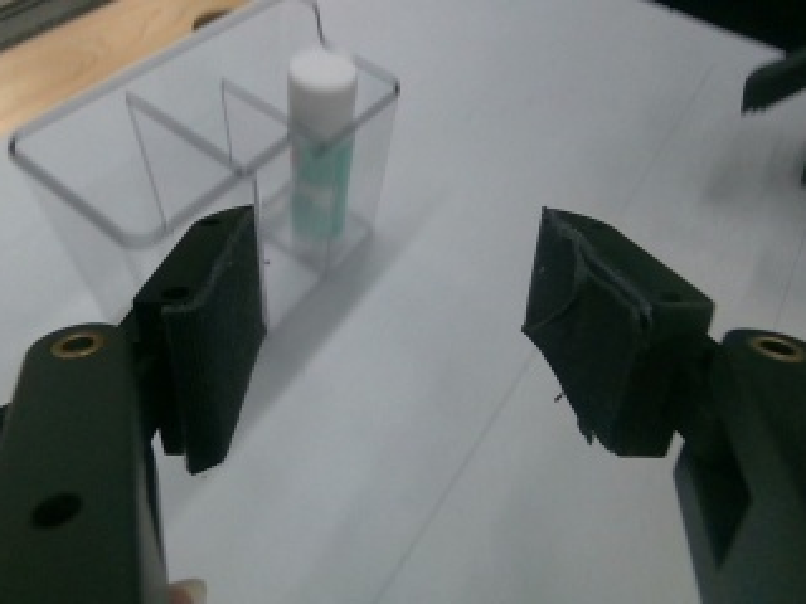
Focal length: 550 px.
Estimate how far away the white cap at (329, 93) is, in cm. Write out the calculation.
Real span ≈ 2.7 cm
Opposite edges: (288, 93), (353, 93)
Span in the image = 353 − 288 = 65 px
Distance = focal length × real span ÷ span in the image = 550 × 2.7 ÷ 65 = 22.8 cm
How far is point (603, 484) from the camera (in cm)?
21.8
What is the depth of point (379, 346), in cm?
24.5
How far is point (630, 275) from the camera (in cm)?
8.6
